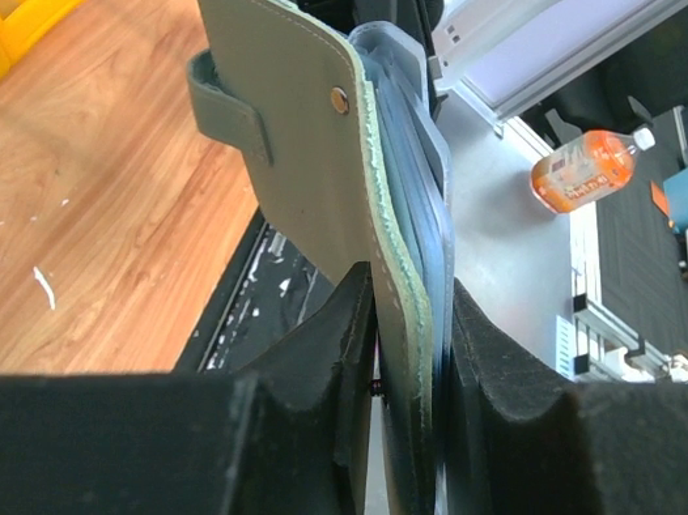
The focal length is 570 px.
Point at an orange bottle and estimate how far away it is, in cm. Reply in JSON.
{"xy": [585, 169], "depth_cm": 91.1}
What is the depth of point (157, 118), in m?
0.53
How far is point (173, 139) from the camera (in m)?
0.53
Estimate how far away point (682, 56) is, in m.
2.55
